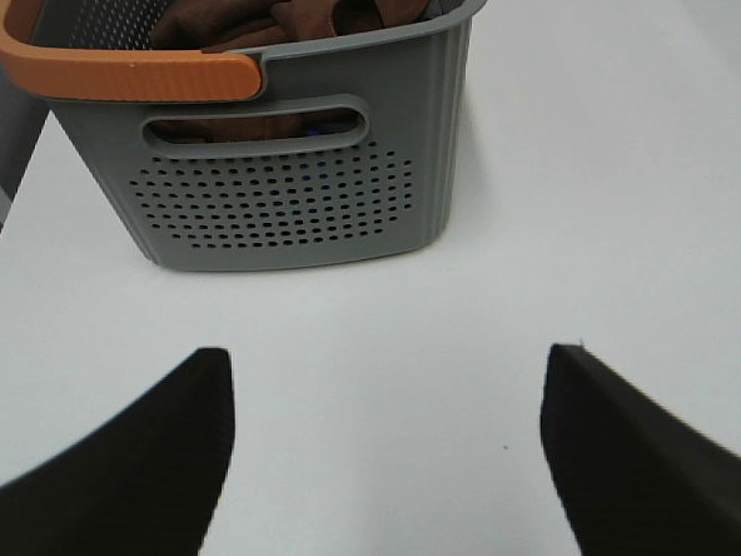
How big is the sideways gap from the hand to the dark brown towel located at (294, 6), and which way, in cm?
left: 5.5cm

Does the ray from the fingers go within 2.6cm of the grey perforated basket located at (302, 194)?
no

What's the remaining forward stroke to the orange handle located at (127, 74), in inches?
8.1in

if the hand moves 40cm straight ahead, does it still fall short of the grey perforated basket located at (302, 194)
no

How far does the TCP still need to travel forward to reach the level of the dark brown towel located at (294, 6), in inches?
13.0in

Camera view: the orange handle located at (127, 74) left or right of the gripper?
left

